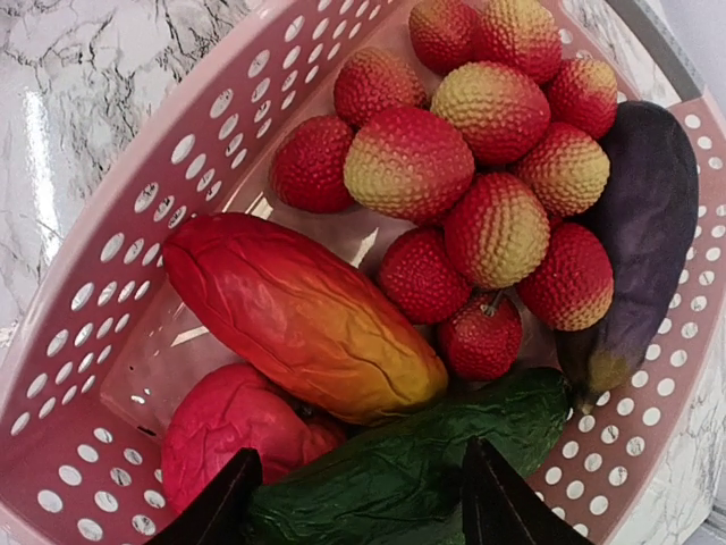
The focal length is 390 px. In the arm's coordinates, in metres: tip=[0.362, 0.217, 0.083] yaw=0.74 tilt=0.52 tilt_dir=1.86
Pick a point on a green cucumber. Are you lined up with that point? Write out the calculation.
Green cucumber: pixel (387, 488)
Where the gripper would land: (358, 467)
Error right in the picture ≈ 0.003 m
Error up in the picture ≈ 0.000 m
Picture right, in the arm's axes = (cos(yaw), sin(yaw)) = (cos(0.74), sin(0.74)) = (0.738, 0.674)
Picture up, in the arm's axes = (-sin(yaw), cos(yaw)) = (-0.674, 0.738)
Move = error right × picture right + error up × picture up = 0.003 × (0.738, 0.674) + 0.000 × (-0.674, 0.738) = (0.002, 0.002) m
Target = tip + move = (0.362, 0.217) + (0.002, 0.002) = (0.364, 0.219) m
Length of the move = √(0.002² + 0.002²) = 0.003 m
Lined up (within 0.02 m)? 0.003 < 0.02, so yes
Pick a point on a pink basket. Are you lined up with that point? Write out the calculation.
Pink basket: pixel (109, 351)
Where the gripper would land: (358, 467)
Error right in the picture ≈ -0.083 m
Error up in the picture ≈ 0.022 m
Picture right, in the arm's axes = (cos(yaw), sin(yaw)) = (cos(0.74), sin(0.74)) = (0.738, 0.674)
Picture up, in the arm's axes = (-sin(yaw), cos(yaw)) = (-0.674, 0.738)
Move = error right × picture right + error up × picture up = -0.083 × (0.738, 0.674) + 0.022 × (-0.674, 0.738) = (-0.076, -0.040) m
Target = tip + move = (0.362, 0.217) + (-0.076, -0.040) = (0.286, 0.177) m
Length of the move = √((-0.076)² + (-0.040)²) = 0.086 m
Lined up (within 0.02 m)? 0.086 ≥ 0.02, so no
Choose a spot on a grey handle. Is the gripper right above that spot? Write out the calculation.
Grey handle: pixel (647, 25)
Where the gripper would land: (358, 467)
Error right in the picture ≈ 0.132 m
Error up in the picture ≈ 0.159 m
Picture right, in the arm's axes = (cos(yaw), sin(yaw)) = (cos(0.74), sin(0.74)) = (0.738, 0.674)
Picture up, in the arm's axes = (-sin(yaw), cos(yaw)) = (-0.674, 0.738)
Move = error right × picture right + error up × picture up = 0.132 × (0.738, 0.674) + 0.159 × (-0.674, 0.738) = (-0.010, 0.206) m
Target = tip + move = (0.362, 0.217) + (-0.010, 0.206) = (0.352, 0.423) m
Length of the move = √((-0.010)² + 0.206²) = 0.206 m
Lined up (within 0.02 m)? 0.206 ≥ 0.02, so no
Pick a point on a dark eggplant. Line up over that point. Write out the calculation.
Dark eggplant: pixel (643, 218)
Where the gripper would land: (358, 467)
Error right in the picture ≈ 0.122 m
Error up in the picture ≈ 0.071 m
Picture right, in the arm's axes = (cos(yaw), sin(yaw)) = (cos(0.74), sin(0.74)) = (0.738, 0.674)
Picture up, in the arm's axes = (-sin(yaw), cos(yaw)) = (-0.674, 0.738)
Move = error right × picture right + error up × picture up = 0.122 × (0.738, 0.674) + 0.071 × (-0.674, 0.738) = (0.042, 0.135) m
Target = tip + move = (0.362, 0.217) + (0.042, 0.135) = (0.404, 0.352) m
Length of the move = √(0.042² + 0.135²) = 0.141 m
Lined up before the move (within 0.02 m)? 0.141 ≥ 0.02, so no
